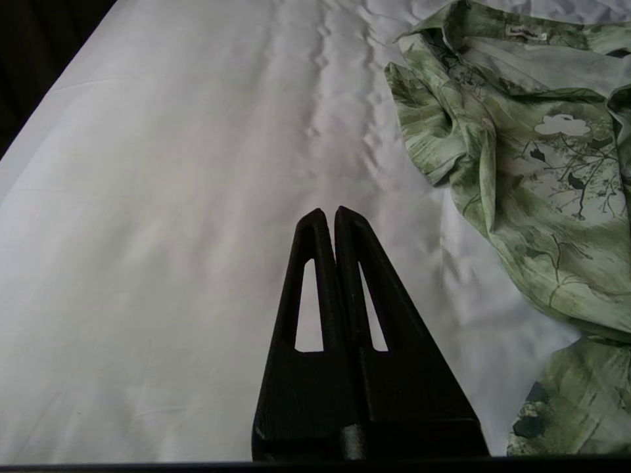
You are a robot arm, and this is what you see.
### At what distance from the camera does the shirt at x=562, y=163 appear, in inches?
About 17.6in.

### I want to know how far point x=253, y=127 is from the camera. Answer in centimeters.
Depth: 43.3cm.

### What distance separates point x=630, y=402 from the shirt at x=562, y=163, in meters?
Around 0.249m.

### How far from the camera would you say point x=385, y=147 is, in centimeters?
That's 44.0cm.

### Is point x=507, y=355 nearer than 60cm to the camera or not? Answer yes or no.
Yes

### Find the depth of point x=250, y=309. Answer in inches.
Maybe 12.1in.

